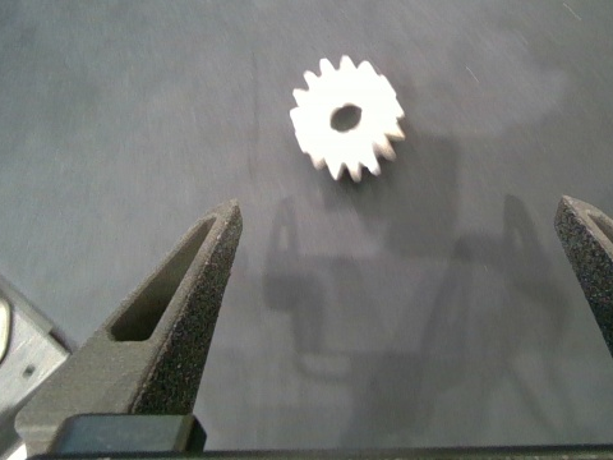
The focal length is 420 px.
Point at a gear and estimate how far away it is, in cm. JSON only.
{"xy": [346, 114], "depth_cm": 16.5}
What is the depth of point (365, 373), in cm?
20.6
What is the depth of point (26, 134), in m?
0.198
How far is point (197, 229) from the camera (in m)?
0.106
